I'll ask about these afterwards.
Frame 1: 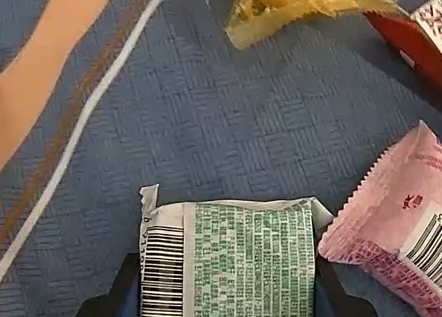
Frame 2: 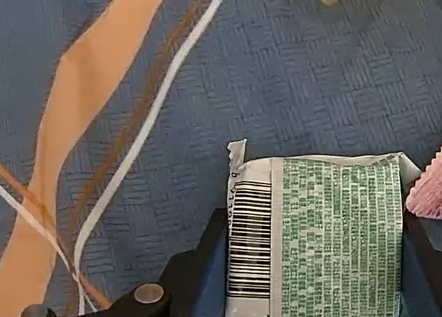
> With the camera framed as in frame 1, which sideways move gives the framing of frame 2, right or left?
left
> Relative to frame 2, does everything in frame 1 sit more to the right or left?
left
